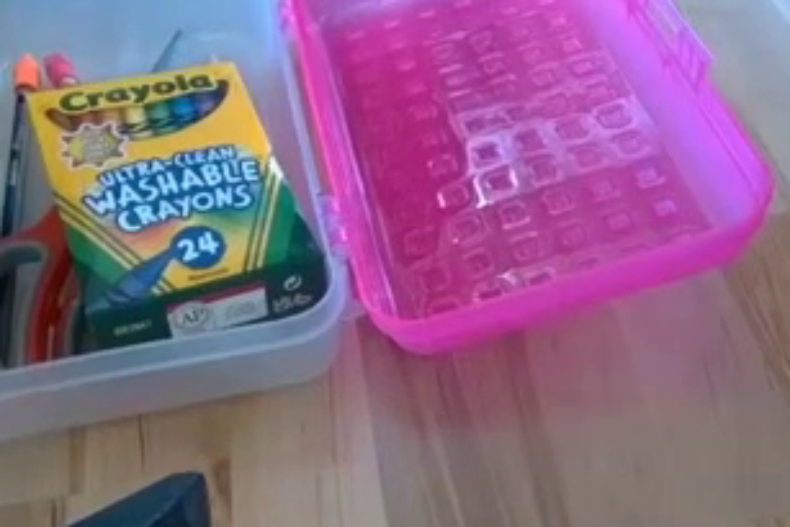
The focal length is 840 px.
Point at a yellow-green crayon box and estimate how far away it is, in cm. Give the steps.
Pixel: (189, 235)
Opposite edges: (67, 228), (281, 173)
Size in the image = √((281 − 67)² + (228 − 173)²) = 221 px
True size ≈ 6.7 cm
Distance = focal length × true size / size in the image = 840 × 6.7 / 221 = 25.5 cm
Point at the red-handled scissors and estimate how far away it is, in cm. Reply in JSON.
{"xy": [34, 245], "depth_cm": 27.9}
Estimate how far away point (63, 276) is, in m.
0.27
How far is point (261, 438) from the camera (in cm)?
26.0
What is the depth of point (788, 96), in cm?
36.2
